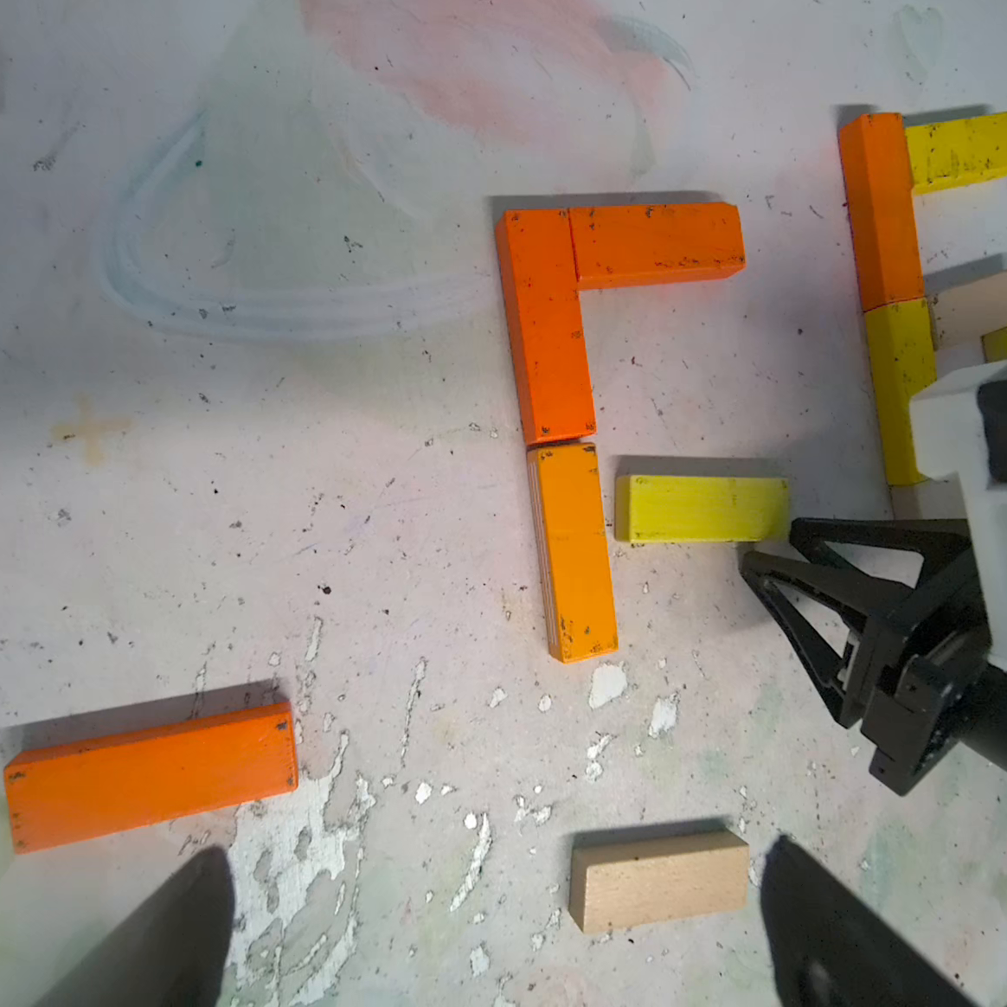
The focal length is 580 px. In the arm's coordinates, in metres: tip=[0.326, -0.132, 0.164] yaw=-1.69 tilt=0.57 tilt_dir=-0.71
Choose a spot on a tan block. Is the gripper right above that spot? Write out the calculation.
Tan block: at (660, 882)
Spot straight below the gripper: (372, 658)
Gap right in the image ~ 0.127 m
Gap up in the image ~ -0.104 m
Image right, in the arm's axes = (cos(yaw), sin(yaw)) = (cos(-1.69), sin(-1.69)) = (-0.119, -0.993)
Image up, in the arm's axes = (-sin(yaw), cos(yaw)) = (0.993, -0.119)
Move = gap right * image right + gap up * image up = 0.127 * (-0.119, -0.993) + (-0.104) * (0.993, -0.119) = (-0.118, -0.114) m
Goal = tip + move = (0.326, -0.132) + (-0.118, -0.114) = (0.208, -0.246) m
Length of the move = sqrt((-0.118)**2 + (-0.114)**2) = 0.164 m
Lined up (within 0.02 m)? 0.164 >= 0.02, so no
